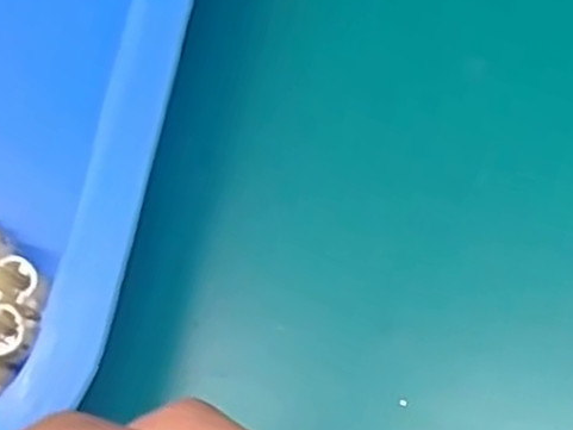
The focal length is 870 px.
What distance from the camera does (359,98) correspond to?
11.02 inches

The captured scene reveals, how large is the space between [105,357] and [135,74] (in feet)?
0.254

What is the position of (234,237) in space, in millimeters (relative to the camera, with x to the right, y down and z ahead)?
(-16, 8, 281)

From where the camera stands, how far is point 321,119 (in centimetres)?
27.8

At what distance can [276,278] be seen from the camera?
286 millimetres

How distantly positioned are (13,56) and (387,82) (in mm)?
226

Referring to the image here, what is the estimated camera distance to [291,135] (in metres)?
0.279

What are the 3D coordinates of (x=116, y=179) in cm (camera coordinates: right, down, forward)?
(-4.4, -0.9, 24.0)

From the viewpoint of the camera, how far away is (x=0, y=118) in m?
0.436

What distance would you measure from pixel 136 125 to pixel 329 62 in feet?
0.215

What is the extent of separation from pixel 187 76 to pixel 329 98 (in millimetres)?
45

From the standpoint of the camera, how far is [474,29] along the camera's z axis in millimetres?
284

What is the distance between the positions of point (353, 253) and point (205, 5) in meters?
0.087

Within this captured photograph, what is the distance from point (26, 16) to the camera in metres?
0.448

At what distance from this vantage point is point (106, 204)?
23.8 centimetres

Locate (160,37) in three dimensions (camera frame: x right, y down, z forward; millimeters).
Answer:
(-34, -48, 254)

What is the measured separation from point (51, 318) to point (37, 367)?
0.013m

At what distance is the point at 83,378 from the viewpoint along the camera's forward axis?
223 mm
